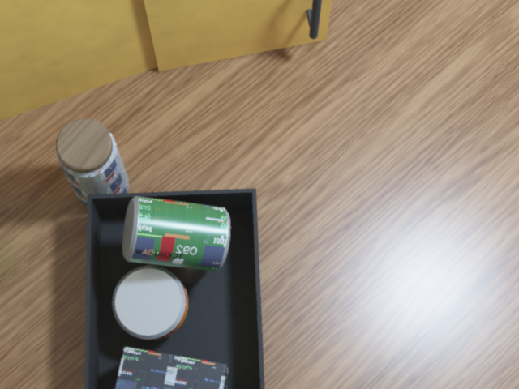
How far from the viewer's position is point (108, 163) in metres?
1.119

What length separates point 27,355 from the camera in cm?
117.5

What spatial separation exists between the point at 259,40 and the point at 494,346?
48.5 cm

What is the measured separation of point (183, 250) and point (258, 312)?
113 millimetres

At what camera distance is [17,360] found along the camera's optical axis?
3.848 ft

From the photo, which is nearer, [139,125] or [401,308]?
[401,308]

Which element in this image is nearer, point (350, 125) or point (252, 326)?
point (252, 326)

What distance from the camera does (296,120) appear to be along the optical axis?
1.276 metres

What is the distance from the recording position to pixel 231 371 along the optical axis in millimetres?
1166

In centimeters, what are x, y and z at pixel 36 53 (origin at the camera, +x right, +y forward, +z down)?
(-26.3, 116.0, -16.6)

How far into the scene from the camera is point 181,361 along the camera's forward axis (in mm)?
1097

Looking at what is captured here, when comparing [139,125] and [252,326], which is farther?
[139,125]

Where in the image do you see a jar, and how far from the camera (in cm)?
(91, 160), 110.1 cm

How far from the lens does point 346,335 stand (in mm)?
1184

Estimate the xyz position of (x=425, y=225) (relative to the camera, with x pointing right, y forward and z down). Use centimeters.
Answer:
(20.8, 123.0, 3.9)

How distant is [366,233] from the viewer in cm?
122.6

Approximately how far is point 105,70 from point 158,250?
0.967 feet

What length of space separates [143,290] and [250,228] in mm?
168
